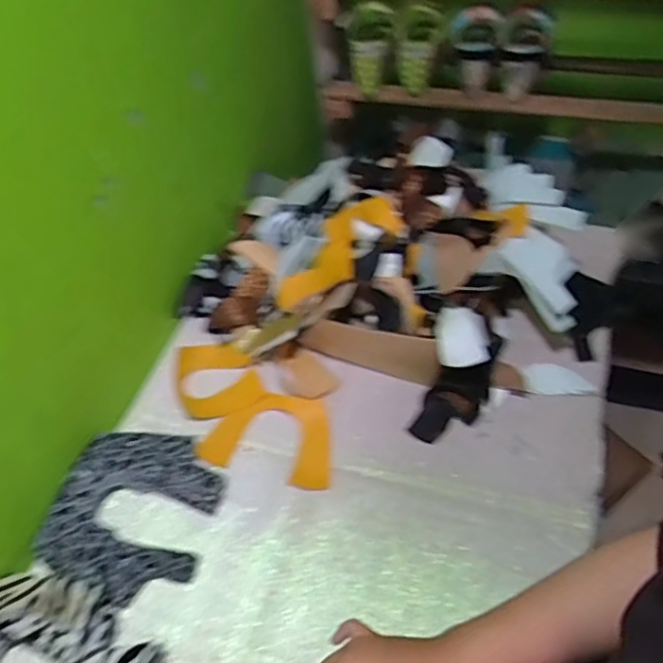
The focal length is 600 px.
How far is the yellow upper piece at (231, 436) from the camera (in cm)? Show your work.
Opposite edges: (196, 447), (332, 464)
Actual span ≈ 17.7 cm
Span in the image = √((332 − 196)² + (464 − 447)²) = 137 px
Depth = focal length × actual span / span in the image = 600 × 17.7 / 137 = 77.5 cm
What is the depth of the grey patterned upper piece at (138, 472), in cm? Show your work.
Opposite edges: (191, 438), (108, 600)
Actual span ≈ 21.5 cm
Span in the image = √((191 − 108)² + (600 − 438)²) = 182 px
Depth = focal length × actual span / span in the image = 600 × 21.5 / 182 = 70.9 cm
